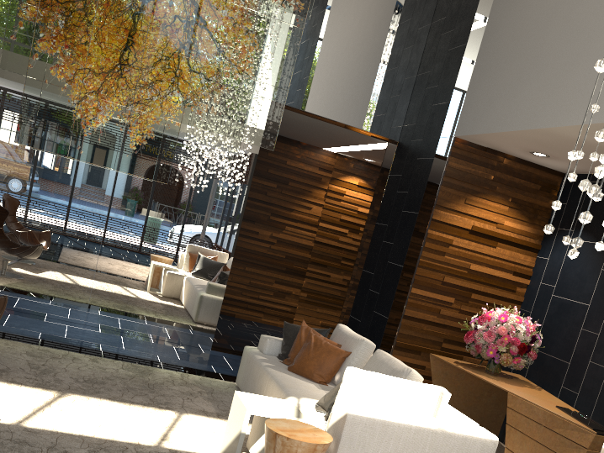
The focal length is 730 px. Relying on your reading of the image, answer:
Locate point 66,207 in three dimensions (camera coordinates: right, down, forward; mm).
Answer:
(-2415, -182, 7657)

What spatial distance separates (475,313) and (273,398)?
11.1ft

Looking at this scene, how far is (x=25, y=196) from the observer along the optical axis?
7.54m

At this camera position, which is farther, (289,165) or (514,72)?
(289,165)

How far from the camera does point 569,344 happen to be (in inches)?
264

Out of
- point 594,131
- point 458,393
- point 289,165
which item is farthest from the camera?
point 289,165

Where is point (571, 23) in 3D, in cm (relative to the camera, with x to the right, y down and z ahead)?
(204, -151, 589)

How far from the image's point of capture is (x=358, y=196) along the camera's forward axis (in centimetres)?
1159

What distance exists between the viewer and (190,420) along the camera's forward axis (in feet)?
17.3

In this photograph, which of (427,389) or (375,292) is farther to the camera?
(375,292)

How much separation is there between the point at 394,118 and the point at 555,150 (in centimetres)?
237

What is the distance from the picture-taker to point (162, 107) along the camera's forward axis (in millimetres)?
6954

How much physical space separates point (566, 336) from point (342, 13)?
4139 millimetres

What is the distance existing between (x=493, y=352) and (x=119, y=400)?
3.33m

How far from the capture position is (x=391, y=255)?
26.0 ft

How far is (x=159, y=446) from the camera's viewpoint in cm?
454

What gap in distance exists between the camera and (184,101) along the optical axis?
7.00 meters

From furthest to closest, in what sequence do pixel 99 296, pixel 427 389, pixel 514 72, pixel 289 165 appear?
pixel 289 165, pixel 99 296, pixel 514 72, pixel 427 389

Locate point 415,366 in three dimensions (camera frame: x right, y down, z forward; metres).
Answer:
(1.18, 1.43, 7.34)

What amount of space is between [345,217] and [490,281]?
14.2 ft

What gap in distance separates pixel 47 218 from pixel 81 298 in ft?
2.91

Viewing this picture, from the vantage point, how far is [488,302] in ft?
24.6

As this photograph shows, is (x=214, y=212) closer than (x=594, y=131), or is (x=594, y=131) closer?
(x=594, y=131)
